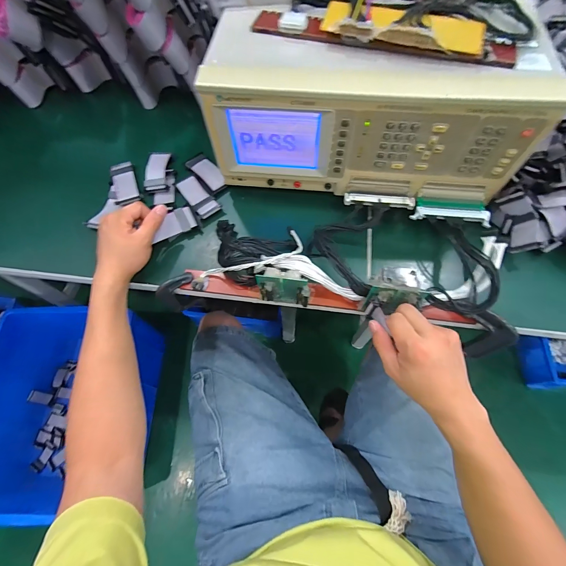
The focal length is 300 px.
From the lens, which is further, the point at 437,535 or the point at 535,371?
the point at 535,371

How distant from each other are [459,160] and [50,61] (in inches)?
30.62

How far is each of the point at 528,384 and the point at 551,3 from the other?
1.061 metres

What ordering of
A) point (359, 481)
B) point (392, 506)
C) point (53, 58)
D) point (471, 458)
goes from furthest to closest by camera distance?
1. point (53, 58)
2. point (359, 481)
3. point (392, 506)
4. point (471, 458)

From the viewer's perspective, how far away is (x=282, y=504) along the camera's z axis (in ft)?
1.393

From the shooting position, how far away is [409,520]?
0.404 metres

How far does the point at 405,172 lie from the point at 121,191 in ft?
1.499

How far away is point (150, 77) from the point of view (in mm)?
599

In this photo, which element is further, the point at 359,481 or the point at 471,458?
the point at 359,481

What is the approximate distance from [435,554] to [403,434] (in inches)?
5.72

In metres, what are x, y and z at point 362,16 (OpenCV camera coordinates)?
(0.096, -0.319, 0.358)

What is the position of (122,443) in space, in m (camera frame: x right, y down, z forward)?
(-0.196, 0.195, 0.366)

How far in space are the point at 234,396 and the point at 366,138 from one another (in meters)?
0.460

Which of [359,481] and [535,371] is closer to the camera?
[359,481]

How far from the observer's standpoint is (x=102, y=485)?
1.114 feet

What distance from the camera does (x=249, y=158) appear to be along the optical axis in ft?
1.488

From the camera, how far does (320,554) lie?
0.314m

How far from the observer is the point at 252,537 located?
399 millimetres

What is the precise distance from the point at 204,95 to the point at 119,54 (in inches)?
11.29

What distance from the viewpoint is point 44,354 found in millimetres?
1054

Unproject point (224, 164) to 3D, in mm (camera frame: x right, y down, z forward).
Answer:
(-89, -180, 457)

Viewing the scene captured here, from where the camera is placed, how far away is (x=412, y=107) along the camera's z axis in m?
0.346

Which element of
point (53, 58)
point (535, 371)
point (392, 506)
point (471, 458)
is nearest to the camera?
point (471, 458)
